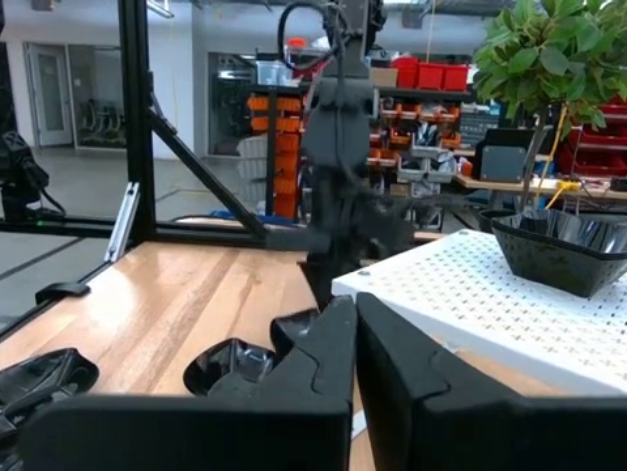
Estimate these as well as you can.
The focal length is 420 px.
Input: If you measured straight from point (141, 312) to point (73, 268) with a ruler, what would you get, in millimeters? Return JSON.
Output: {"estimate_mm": 2783}
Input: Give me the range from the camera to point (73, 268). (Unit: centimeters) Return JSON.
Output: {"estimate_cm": 288.6}
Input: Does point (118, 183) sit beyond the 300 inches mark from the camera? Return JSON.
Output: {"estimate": false}
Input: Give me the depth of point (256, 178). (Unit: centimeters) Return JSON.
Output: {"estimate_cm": 280.7}
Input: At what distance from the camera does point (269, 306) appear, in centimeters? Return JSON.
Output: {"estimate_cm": 55.5}
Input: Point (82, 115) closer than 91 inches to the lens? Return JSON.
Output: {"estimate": false}
